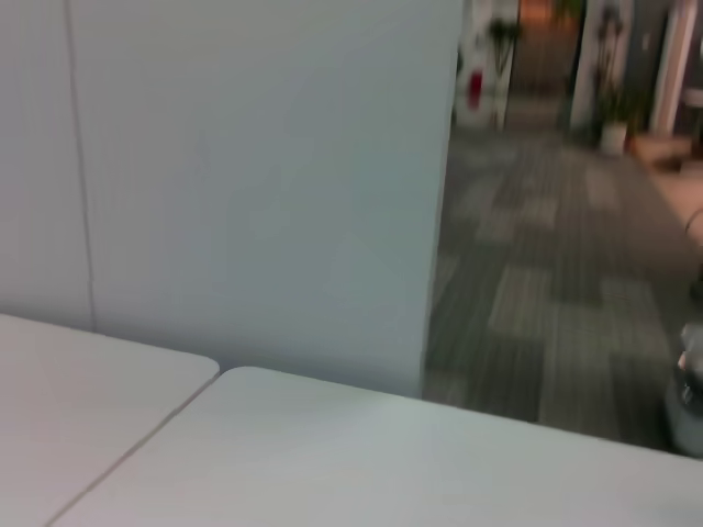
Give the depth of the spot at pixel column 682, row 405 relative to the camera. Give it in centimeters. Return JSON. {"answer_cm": 178.5}
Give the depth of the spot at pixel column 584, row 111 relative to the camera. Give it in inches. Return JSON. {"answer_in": 252.8}
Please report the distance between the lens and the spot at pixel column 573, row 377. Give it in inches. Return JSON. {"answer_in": 87.4}
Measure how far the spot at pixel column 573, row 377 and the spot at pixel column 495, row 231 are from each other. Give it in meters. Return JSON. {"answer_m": 1.722}
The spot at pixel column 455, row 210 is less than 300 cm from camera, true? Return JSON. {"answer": false}
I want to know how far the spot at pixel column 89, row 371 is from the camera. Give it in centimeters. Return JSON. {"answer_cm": 69.1}
